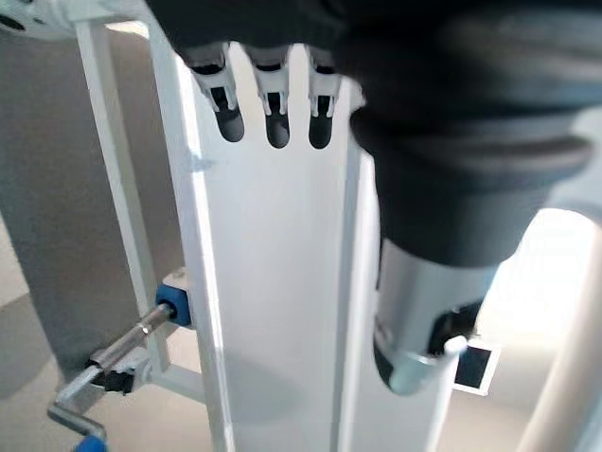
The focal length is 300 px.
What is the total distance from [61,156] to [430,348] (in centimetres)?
64.1

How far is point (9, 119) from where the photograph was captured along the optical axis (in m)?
0.45

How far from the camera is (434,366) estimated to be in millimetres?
80

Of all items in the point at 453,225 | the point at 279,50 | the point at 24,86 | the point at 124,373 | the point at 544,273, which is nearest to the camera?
the point at 453,225

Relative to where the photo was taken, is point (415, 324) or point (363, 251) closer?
point (415, 324)

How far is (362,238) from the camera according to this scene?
19.8 cm

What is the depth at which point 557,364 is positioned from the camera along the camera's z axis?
19.8cm

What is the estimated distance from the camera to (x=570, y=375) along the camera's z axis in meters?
0.19

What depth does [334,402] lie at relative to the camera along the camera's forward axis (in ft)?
0.80

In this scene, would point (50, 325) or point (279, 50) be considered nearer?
point (279, 50)

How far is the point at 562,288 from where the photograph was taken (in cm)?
18.1

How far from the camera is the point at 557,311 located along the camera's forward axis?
18.8cm

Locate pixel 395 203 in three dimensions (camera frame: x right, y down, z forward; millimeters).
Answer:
(21, -5, 65)

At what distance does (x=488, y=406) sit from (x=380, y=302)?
23.4cm

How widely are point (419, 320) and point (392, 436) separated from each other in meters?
0.22

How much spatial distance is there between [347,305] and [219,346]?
0.455 ft

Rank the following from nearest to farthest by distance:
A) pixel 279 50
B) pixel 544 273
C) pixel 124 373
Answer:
1. pixel 279 50
2. pixel 544 273
3. pixel 124 373

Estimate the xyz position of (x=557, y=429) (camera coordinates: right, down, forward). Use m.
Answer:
(0.182, 0.144, 0.195)

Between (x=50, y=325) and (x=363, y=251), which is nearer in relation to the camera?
(x=363, y=251)

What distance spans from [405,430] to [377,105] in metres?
0.26

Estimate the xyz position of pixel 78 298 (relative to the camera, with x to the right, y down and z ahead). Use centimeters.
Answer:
(-42.1, 13.9, 56.6)

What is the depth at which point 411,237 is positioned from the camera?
6.6 centimetres

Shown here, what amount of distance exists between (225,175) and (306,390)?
0.19m
